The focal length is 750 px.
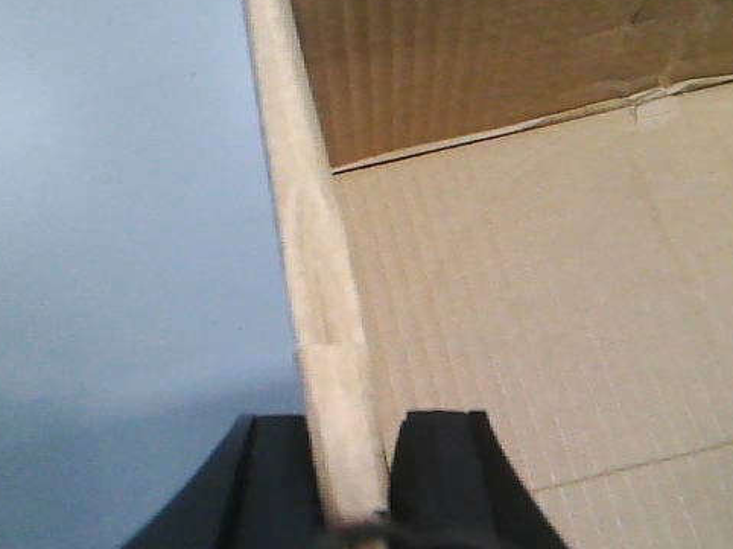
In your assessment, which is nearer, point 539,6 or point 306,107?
point 306,107

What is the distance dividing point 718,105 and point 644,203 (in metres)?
0.061

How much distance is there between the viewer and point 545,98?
0.318 m

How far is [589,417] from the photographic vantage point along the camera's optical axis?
29.3 centimetres

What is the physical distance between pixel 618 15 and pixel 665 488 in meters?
0.177

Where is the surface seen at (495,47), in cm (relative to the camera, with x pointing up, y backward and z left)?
(8.5, -28.2, -4.8)

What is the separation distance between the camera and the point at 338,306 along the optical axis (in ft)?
0.321

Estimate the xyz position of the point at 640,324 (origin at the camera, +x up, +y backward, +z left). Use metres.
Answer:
(-0.020, -0.306, -0.109)

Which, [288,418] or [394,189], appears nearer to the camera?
[288,418]

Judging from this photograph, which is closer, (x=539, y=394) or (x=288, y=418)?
(x=288, y=418)

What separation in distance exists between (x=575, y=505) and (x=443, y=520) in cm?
21.8

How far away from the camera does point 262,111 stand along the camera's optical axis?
0.112 m

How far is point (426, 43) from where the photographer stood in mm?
270

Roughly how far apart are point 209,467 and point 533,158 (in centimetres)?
26.6

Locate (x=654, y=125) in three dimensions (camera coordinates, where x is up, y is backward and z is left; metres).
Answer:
(0.066, -0.337, -0.128)

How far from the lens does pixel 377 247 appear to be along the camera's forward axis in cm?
31.5

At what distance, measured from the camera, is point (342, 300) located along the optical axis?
9.8 cm

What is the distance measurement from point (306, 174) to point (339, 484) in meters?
0.042

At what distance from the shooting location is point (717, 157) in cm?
33.3

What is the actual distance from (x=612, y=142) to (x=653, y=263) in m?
0.058

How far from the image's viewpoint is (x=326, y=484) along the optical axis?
0.289 feet
